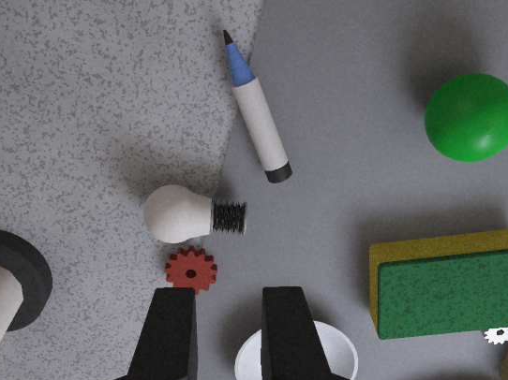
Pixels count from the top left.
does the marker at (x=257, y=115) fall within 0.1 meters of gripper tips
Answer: no
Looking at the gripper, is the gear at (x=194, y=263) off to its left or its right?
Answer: left
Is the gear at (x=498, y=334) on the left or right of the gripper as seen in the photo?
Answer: right
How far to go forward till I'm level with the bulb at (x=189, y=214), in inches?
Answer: 9.0 inches
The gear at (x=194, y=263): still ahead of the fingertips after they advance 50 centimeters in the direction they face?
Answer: no
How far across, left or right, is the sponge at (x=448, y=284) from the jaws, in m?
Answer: right 0.167 meters
